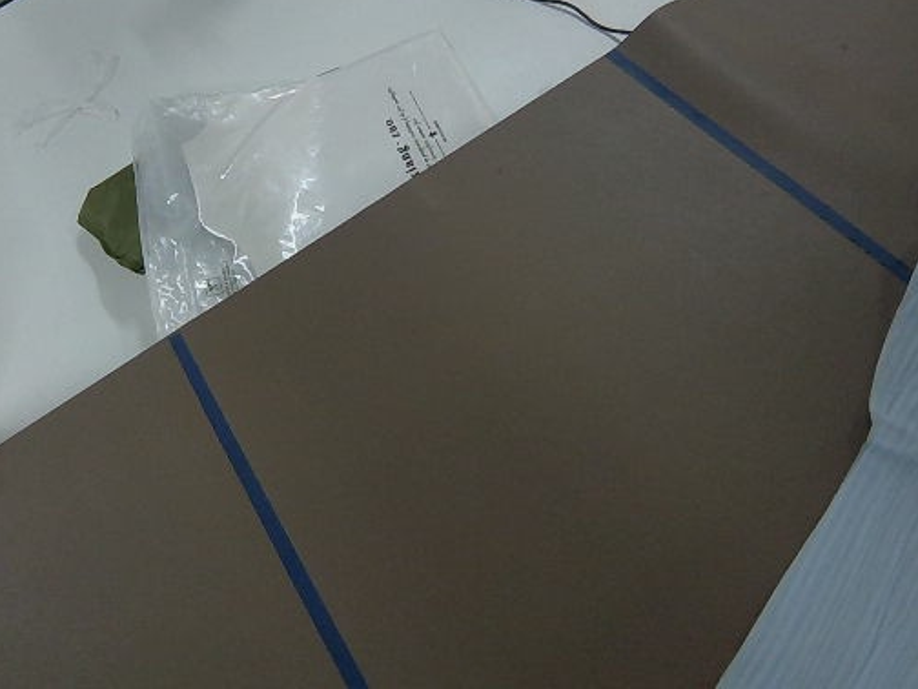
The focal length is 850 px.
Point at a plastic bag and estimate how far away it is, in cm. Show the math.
Location: (252, 174)
Edge pixels: (140, 231), (443, 39)
Size in pixels = √((443 − 140)² + (231 − 39)²) = 359 px
Real size ≈ 36.2 cm
Depth = focal length × real size ÷ size in pixels = 850 × 36.2 ÷ 359 = 85.7 cm
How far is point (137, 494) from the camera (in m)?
0.549
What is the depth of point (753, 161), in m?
0.580
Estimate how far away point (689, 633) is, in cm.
43.3
